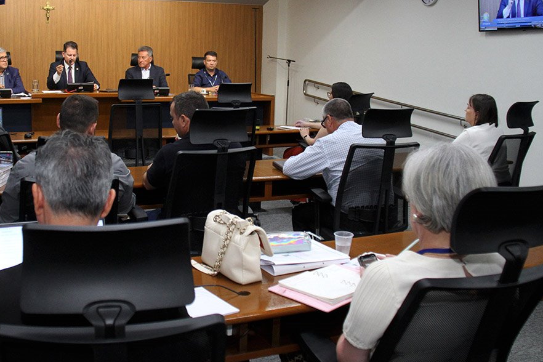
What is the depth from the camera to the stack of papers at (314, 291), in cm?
196.4
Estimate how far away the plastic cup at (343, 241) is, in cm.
231.4
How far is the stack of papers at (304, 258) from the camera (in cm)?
217.8
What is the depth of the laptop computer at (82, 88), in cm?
775.0
